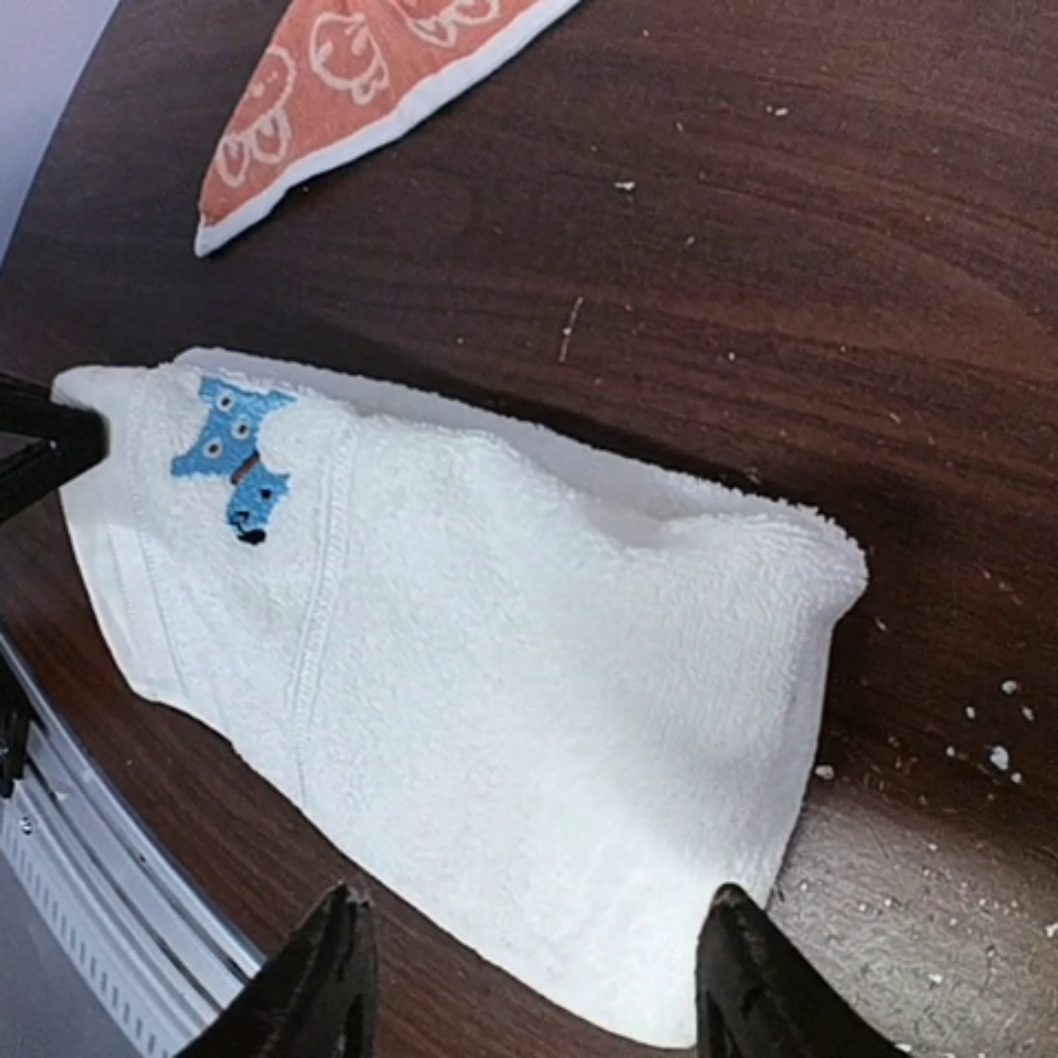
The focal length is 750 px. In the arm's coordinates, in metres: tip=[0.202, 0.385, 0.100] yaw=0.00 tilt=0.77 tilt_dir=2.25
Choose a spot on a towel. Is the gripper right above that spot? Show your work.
Towel: at (516, 655)
Spot straight below the gripper: (693, 821)
Gap right in the picture ≈ -0.039 m
Gap up in the picture ≈ 0.037 m
Picture right, in the arm's axes = (cos(yaw), sin(yaw)) = (cos(0.00), sin(0.00)) = (1.000, 0.000)
Picture up, in the arm's axes = (-sin(yaw), cos(yaw)) = (0.000, 1.000)
Move = gap right × picture right + gap up × picture up = -0.039 × (1.000, 0.000) + 0.037 × (0.000, 1.000) = (-0.039, 0.037) m
Target = tip + move = (0.202, 0.385) + (-0.039, 0.037) = (0.163, 0.422) m
Length of the move = √((-0.039)² + 0.037²) = 0.054 m
Lined up (within 0.02 m)? 0.054 ≥ 0.02, so no
